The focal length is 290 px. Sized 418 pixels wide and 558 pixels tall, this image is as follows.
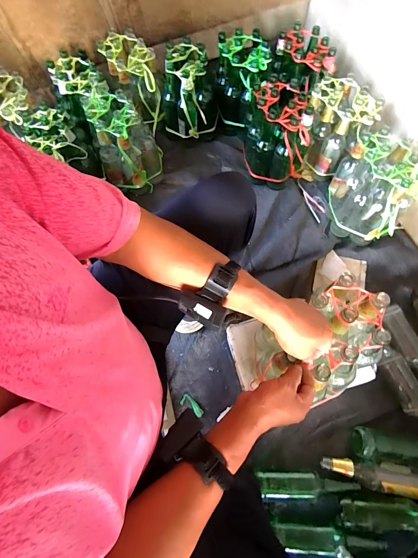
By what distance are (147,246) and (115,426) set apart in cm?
22.5

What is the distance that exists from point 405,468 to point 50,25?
5.697ft

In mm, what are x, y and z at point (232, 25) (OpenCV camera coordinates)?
(90, -987, 1114)

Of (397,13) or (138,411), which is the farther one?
(397,13)

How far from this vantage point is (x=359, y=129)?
36.02 inches

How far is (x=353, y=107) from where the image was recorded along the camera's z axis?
89.3cm

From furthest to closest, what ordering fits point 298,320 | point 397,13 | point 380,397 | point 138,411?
point 397,13, point 380,397, point 298,320, point 138,411

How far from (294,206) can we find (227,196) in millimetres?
657

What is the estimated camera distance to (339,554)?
23.34 inches

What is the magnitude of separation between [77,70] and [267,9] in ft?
2.553

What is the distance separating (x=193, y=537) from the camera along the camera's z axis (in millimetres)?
325

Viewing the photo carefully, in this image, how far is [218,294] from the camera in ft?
1.339

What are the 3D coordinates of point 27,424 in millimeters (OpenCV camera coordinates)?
(-139, 111, 220)

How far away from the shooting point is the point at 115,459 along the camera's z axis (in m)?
0.288

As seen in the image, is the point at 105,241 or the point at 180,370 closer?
the point at 105,241

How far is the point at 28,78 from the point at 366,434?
1.600 metres

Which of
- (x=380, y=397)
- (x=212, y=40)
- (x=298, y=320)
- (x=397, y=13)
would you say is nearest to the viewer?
(x=298, y=320)

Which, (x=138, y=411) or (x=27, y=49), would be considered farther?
(x=27, y=49)

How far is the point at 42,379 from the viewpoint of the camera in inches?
9.45

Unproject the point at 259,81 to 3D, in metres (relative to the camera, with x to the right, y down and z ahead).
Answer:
(0.167, -0.654, 0.948)

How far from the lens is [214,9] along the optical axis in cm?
105.7

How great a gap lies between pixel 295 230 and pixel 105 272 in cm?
71.7

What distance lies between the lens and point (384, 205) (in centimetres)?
83.6
